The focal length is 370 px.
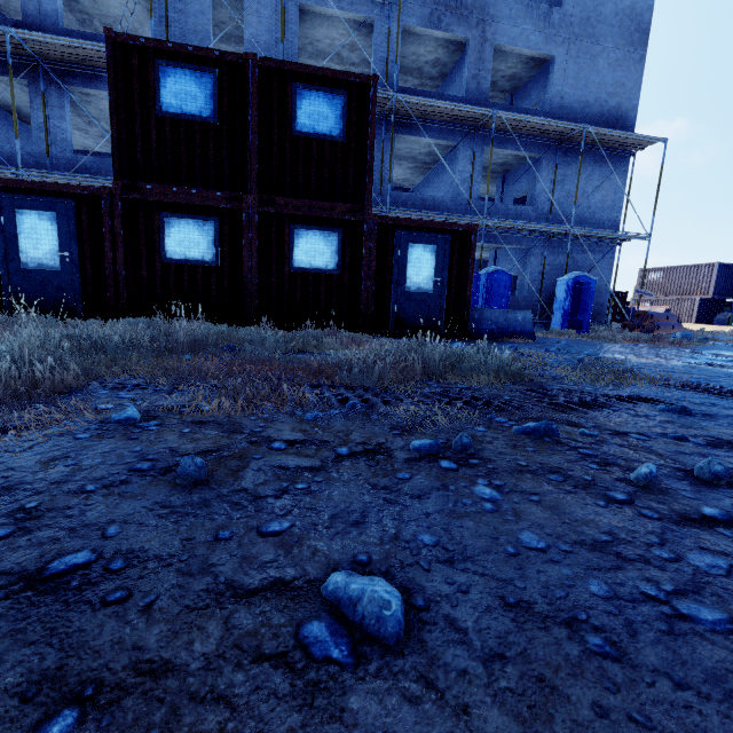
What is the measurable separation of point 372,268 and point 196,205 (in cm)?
369

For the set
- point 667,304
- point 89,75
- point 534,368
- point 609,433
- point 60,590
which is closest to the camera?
point 60,590

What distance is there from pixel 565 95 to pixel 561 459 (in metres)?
20.6

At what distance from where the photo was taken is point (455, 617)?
833 millimetres

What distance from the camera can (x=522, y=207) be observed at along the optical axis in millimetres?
16734

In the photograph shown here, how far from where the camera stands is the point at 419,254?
26.8 ft

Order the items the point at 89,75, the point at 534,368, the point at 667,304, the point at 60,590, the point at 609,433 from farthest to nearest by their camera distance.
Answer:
the point at 667,304 → the point at 89,75 → the point at 534,368 → the point at 609,433 → the point at 60,590

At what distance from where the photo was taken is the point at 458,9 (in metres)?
14.8

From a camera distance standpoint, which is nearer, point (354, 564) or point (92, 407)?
point (354, 564)

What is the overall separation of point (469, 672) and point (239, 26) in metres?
22.1

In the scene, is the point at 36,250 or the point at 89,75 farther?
the point at 89,75

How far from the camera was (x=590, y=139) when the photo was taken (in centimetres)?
1600

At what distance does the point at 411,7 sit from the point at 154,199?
1452 cm

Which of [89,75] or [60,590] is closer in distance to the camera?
[60,590]

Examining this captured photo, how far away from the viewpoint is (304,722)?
2.01 feet

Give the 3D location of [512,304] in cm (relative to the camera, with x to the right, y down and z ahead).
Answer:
(695, -297, 1745)

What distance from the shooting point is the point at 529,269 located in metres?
17.3

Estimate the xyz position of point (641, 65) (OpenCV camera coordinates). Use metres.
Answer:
(12.52, -13.66, 16.66)

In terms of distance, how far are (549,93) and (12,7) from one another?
23.1m

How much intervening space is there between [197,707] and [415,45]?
858 inches

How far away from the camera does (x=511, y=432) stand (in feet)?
7.04

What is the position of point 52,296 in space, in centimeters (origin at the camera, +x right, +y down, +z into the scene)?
(-597, -134, 696)

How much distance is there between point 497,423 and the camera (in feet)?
7.58
